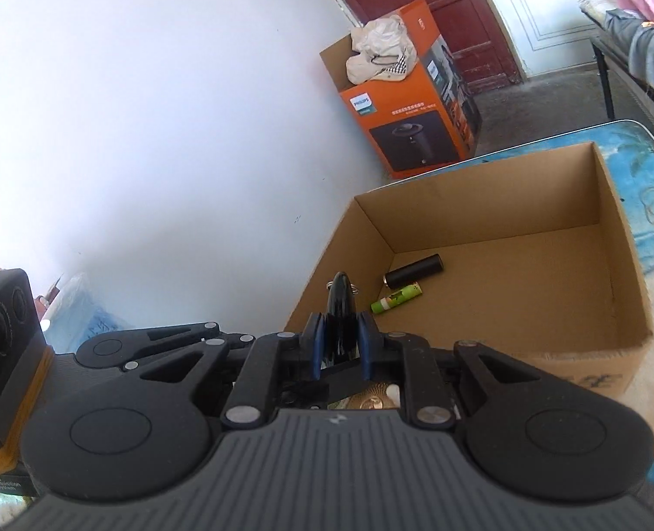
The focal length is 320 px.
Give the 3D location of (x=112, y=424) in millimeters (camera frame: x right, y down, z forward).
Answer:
(-42, 32, 47)

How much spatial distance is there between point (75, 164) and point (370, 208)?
78.8cm

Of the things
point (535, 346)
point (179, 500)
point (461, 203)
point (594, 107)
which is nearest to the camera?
point (179, 500)

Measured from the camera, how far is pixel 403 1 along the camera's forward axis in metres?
1.417

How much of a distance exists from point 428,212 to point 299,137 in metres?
1.007

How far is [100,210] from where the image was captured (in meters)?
0.707

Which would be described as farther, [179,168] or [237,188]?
[237,188]

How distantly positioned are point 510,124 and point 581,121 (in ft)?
1.282

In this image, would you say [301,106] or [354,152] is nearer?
[301,106]

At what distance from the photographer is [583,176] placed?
26.5 centimetres

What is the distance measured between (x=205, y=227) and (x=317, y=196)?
20.67 inches

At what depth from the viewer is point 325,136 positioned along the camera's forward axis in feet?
4.504

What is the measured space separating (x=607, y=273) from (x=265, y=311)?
0.998 metres

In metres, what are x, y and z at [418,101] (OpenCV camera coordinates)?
(0.374, -0.672, 1.170)

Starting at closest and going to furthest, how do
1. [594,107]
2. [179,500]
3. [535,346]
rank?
[179,500] < [535,346] < [594,107]

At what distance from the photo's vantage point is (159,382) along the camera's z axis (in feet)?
0.210

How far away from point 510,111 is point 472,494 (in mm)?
1863

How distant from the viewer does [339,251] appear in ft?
1.333

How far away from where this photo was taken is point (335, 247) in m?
0.402

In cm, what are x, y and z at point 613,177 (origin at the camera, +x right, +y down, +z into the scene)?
(41.5, -12.0, 31.9)

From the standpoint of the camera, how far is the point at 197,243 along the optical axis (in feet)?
3.045

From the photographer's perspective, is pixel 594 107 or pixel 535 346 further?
pixel 594 107

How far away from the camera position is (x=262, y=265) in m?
1.105
